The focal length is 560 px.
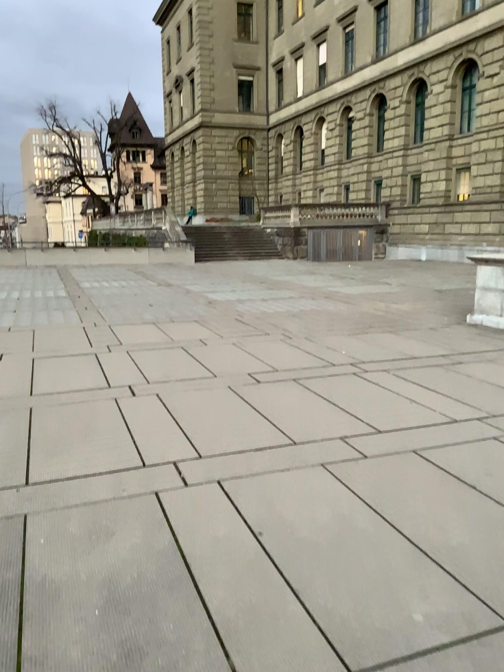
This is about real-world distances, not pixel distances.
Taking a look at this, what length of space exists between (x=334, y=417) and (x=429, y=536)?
2.01 metres

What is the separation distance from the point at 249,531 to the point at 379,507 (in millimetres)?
793

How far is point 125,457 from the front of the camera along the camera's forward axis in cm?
395

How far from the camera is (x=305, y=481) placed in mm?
3613

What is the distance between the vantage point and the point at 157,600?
2425mm

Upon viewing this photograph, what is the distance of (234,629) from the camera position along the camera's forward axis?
2269 millimetres

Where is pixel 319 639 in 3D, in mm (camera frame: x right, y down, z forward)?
(261, 1190, 2211)

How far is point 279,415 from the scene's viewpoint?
4.95 meters

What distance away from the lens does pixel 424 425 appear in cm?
468

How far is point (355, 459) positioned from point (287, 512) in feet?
3.06

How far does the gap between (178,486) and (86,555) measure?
0.86 metres

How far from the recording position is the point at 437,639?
2.21 meters

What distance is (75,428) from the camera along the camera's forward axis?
14.9 feet

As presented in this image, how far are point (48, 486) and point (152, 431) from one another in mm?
1093

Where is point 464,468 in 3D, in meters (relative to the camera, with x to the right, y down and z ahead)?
(1.44, 0.90, 3.82)

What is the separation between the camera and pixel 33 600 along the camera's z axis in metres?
2.46

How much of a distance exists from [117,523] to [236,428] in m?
1.66

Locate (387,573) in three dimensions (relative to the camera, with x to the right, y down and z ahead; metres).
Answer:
(0.63, 1.11, 2.64)
